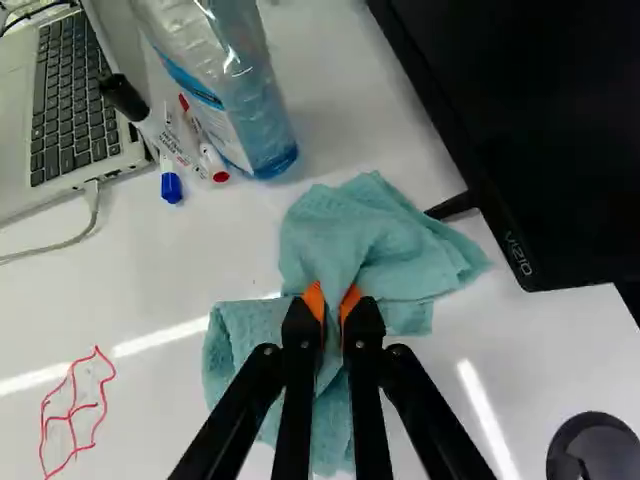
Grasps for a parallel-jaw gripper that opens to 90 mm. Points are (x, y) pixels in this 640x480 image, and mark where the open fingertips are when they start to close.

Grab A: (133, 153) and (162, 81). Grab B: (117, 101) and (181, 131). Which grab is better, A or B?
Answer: B

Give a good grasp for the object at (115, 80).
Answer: [[131, 134], [158, 102]]

